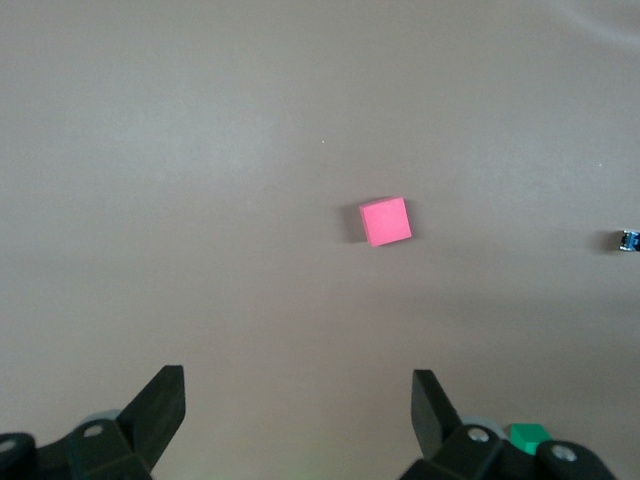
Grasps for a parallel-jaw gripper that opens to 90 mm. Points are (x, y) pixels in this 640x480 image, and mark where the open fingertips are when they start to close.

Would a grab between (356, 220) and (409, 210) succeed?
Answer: Yes

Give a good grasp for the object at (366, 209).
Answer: [[357, 226], [410, 213]]

